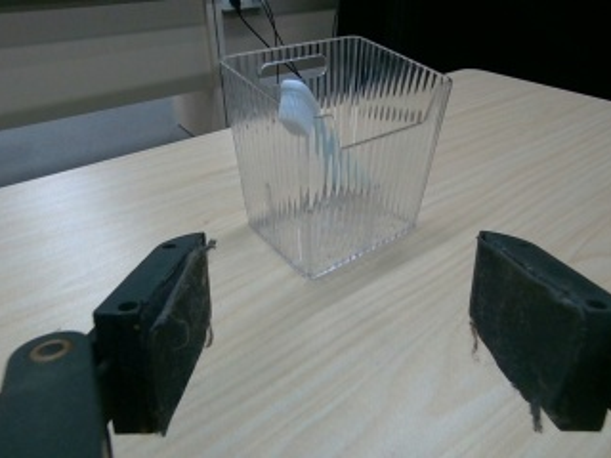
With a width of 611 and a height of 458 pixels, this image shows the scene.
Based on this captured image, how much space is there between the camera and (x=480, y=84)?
23.10 inches

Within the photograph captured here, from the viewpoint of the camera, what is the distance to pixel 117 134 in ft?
6.69

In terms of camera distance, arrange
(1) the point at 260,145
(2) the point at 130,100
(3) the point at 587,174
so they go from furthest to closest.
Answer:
(2) the point at 130,100 > (3) the point at 587,174 > (1) the point at 260,145

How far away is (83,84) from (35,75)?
5.04 inches

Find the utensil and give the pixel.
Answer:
(316, 134)

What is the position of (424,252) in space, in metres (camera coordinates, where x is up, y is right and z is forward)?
(-0.016, 0.080, 0.276)

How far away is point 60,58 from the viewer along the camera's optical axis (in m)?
1.25

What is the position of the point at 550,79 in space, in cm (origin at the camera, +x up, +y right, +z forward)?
(38.9, 63.6, 106.1)

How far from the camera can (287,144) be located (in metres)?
0.21

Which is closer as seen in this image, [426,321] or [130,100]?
[426,321]

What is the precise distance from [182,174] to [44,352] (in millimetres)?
318

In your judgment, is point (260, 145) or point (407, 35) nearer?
point (260, 145)

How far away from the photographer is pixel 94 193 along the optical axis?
342 mm

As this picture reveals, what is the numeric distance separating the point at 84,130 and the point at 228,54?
3.371ft

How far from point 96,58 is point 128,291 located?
4.877 feet

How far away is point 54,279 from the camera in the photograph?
0.842 ft

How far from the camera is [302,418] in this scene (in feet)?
0.60

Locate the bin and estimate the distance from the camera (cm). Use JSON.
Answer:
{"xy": [338, 151], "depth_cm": 21.0}

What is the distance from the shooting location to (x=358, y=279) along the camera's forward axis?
0.836ft
